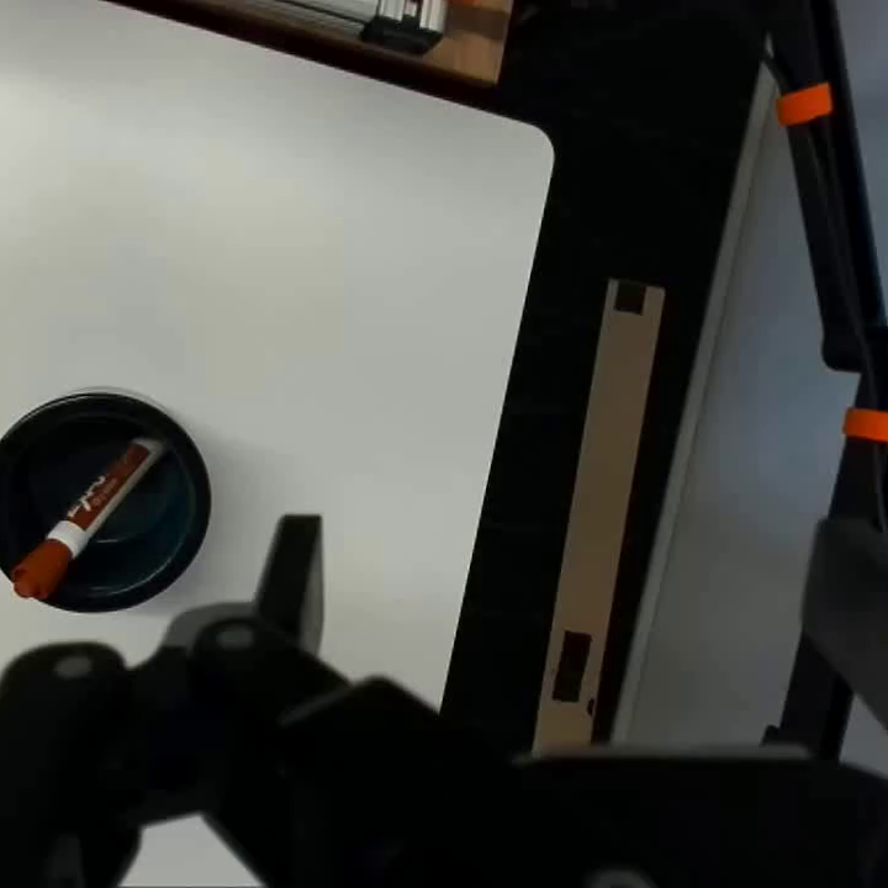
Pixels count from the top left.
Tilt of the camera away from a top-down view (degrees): 22
